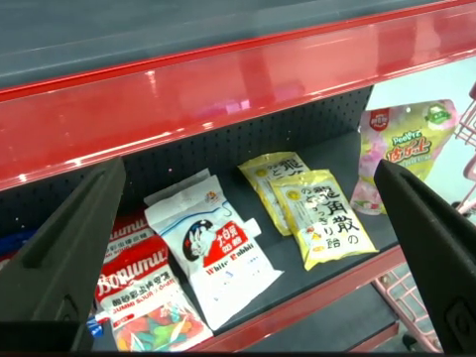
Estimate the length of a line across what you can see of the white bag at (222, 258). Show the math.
True size ≈ 21.4 cm
Endpoints: (183, 191), (248, 302)
Apparent size = √((248 − 183)² + (302 − 191)²) = 129 px
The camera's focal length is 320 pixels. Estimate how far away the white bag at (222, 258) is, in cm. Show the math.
Distance = focal length × true size / apparent size = 320 × 21.4 / 129 = 53.1 cm
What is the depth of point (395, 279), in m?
0.963
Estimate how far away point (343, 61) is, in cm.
19.2
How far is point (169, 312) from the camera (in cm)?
46.8
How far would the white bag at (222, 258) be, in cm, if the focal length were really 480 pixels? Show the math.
Distance = focal length × true size / apparent size = 480 × 21.4 / 129 = 79.6 cm
